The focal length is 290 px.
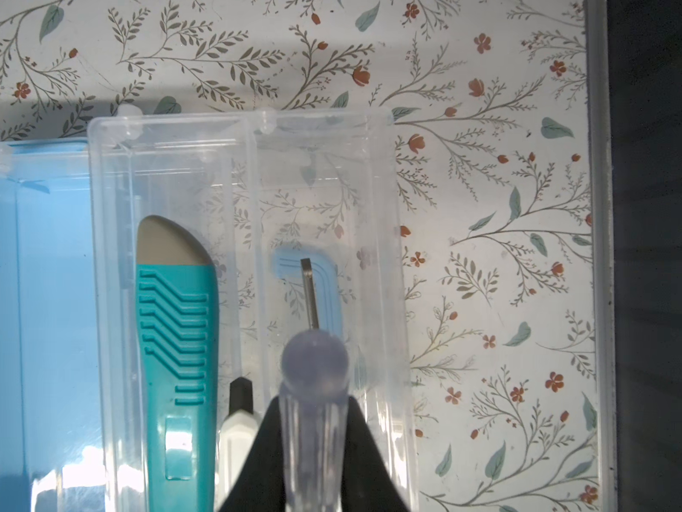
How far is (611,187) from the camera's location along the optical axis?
33.0 centimetres

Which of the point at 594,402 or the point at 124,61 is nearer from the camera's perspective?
the point at 124,61

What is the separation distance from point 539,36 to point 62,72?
425 millimetres

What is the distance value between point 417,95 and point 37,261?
0.348 m

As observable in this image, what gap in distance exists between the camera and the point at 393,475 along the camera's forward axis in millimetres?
253

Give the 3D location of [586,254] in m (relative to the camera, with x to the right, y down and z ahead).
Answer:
(0.221, -0.002, 0.282)

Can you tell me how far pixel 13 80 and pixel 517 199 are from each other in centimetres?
44.5

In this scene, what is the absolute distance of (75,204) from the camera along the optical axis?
0.216 m

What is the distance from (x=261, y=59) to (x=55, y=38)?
174 mm

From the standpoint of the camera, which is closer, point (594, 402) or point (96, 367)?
point (96, 367)

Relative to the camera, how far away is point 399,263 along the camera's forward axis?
0.256 m

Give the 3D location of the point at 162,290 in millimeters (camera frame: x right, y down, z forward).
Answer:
(-74, 13, 113)

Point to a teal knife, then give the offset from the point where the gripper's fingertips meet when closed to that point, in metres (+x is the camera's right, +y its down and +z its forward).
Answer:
[176, 337], offset (-0.058, -0.017, 0.019)

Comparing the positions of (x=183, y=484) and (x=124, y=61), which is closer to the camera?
(x=183, y=484)

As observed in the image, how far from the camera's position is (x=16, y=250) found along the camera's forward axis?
0.209 metres

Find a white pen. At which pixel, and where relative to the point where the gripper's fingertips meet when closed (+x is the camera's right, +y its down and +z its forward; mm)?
(236, 425), offset (-36, 20, 28)

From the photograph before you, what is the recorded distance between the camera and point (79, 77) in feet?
0.722

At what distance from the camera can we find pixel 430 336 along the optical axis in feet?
0.852

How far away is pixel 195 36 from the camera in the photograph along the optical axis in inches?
9.22

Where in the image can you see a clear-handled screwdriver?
(313, 367)
